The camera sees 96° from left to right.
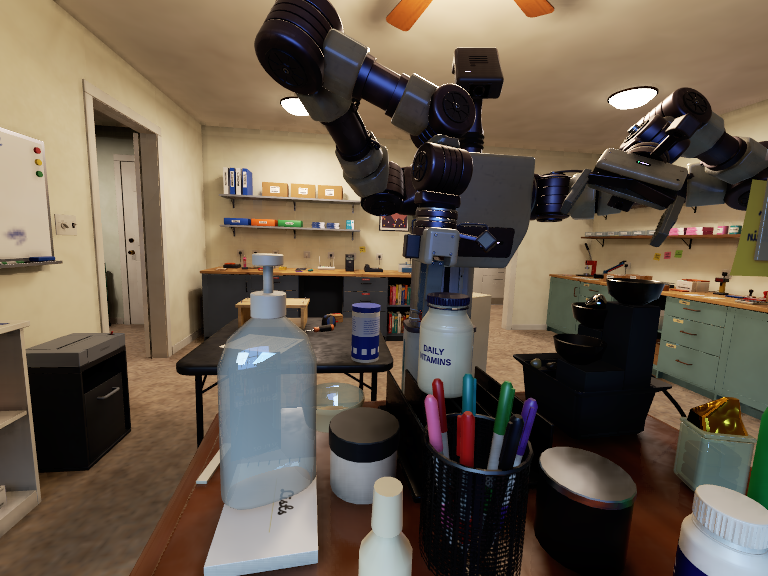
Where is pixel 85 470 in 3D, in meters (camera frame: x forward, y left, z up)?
(1.704, 1.465, -0.895)

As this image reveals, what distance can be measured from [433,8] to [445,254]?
2066 millimetres

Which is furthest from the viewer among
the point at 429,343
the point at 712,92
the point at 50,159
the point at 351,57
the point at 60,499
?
the point at 712,92

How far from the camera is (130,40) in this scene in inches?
91.29

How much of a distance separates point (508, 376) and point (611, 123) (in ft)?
9.154

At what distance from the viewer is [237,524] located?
302mm

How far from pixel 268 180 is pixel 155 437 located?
309.4 cm

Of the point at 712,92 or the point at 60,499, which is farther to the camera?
the point at 712,92

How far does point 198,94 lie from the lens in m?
3.165

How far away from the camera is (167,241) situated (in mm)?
3284

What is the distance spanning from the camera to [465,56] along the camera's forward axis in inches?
30.56

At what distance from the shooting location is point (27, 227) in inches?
70.44

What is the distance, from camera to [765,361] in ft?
7.793

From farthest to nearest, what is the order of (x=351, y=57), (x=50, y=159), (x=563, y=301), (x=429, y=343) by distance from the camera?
1. (x=563, y=301)
2. (x=50, y=159)
3. (x=351, y=57)
4. (x=429, y=343)

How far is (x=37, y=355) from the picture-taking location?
1.606m

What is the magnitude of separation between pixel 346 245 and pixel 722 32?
3568mm

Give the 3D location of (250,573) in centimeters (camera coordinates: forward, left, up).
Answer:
(27.0, 10.4, -22.2)

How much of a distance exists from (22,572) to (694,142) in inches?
87.51

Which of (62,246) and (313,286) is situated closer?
(62,246)

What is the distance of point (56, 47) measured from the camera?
1.971m

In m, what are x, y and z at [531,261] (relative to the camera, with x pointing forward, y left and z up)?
(4.786, -2.033, 0.365)

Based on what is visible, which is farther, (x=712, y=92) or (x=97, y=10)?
(x=712, y=92)

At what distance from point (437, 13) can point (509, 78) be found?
0.987 metres
